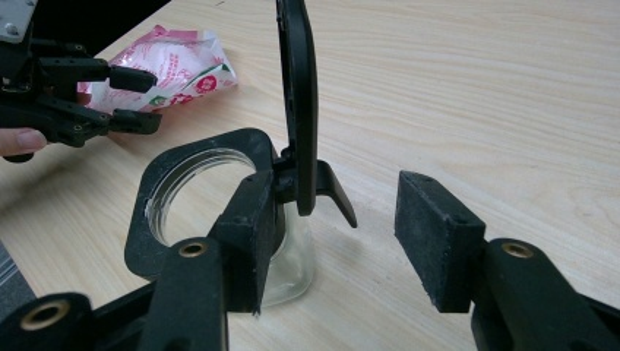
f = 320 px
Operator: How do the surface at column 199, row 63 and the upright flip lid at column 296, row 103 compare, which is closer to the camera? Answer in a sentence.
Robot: Comparing the surface at column 199, row 63 and the upright flip lid at column 296, row 103, the smaller distance from the camera belongs to the upright flip lid at column 296, row 103.
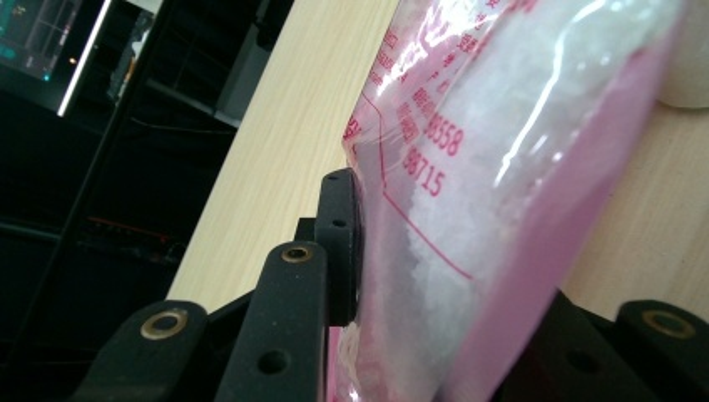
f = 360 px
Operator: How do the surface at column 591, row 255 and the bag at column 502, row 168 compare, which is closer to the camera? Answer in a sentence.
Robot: Comparing the surface at column 591, row 255 and the bag at column 502, row 168, the smaller distance from the camera belongs to the bag at column 502, row 168.
